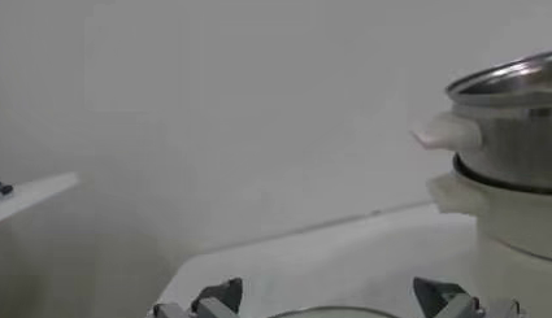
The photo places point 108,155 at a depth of 762 millimetres.
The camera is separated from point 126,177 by 768 millimetres.
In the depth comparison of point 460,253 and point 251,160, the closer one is point 460,253.
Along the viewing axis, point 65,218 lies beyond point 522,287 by 472 millimetres.
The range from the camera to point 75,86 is 742 millimetres.
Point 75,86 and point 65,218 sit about 241 millimetres from each other.
